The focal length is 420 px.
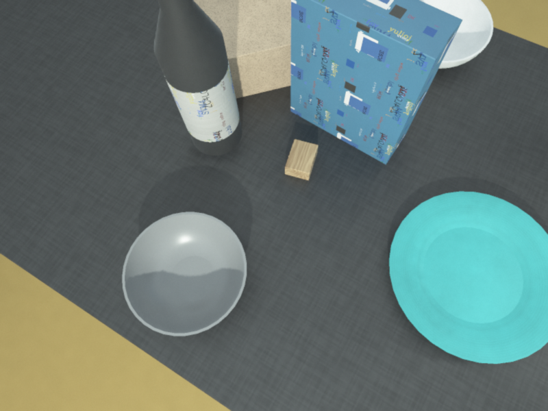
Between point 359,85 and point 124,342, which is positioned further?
point 124,342

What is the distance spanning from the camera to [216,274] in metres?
0.542

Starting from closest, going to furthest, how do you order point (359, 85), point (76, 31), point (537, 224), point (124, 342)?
point (359, 85), point (537, 224), point (76, 31), point (124, 342)

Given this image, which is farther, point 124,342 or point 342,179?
point 124,342

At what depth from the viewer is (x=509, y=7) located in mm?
1544

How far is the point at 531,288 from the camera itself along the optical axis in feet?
1.701

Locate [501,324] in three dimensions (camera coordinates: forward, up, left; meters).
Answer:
(0.506, -0.144, -0.276)

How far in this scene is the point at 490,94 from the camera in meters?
0.630

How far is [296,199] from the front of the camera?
580 millimetres

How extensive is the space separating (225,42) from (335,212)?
0.908 feet

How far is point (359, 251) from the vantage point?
0.551 metres

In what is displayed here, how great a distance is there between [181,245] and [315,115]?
0.262 metres

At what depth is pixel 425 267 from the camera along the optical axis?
536 mm

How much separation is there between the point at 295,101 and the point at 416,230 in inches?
9.67

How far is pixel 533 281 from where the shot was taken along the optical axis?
52.1 centimetres

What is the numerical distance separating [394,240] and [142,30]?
532mm

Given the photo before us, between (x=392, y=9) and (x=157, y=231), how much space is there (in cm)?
36.9

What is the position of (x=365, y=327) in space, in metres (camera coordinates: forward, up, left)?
(0.516, -0.151, -0.113)

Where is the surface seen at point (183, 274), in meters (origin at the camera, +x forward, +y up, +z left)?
(0.544, -0.090, 0.118)

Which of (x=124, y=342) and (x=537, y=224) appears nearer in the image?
(x=537, y=224)

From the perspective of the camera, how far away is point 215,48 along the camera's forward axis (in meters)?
0.436

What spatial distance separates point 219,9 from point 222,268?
14.33 inches

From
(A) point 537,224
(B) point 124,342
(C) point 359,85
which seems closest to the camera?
(C) point 359,85
